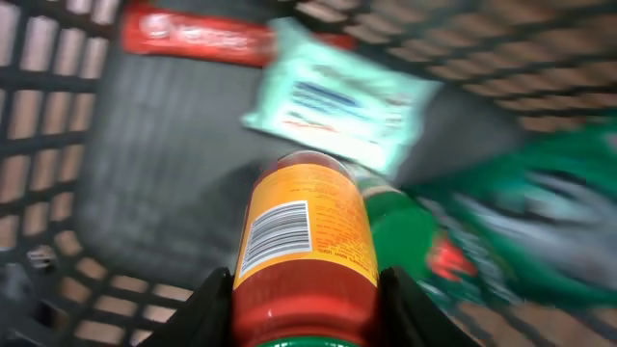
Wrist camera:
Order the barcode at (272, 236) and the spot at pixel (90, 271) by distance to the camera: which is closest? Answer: The barcode at (272, 236).
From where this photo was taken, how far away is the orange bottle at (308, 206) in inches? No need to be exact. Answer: About 4 inches.
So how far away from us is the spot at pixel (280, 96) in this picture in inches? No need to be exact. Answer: About 9 inches.
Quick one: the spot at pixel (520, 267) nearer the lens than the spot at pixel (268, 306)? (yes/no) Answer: No.
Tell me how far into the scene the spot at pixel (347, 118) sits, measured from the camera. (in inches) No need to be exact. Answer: About 9 inches.
